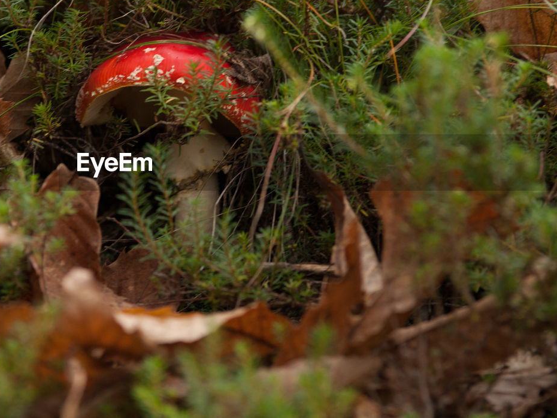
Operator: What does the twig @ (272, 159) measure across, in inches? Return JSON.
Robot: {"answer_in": 0.1}
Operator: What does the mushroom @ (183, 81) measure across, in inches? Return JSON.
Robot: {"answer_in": 3.5}
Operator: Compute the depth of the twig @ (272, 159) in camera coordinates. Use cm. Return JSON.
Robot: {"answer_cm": 40.1}
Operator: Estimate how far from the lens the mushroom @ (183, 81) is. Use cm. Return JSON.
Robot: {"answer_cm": 43.1}
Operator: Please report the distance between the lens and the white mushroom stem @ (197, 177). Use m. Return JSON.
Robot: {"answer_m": 0.484}
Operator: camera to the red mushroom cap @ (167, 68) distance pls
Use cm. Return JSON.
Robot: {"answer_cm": 43.2}
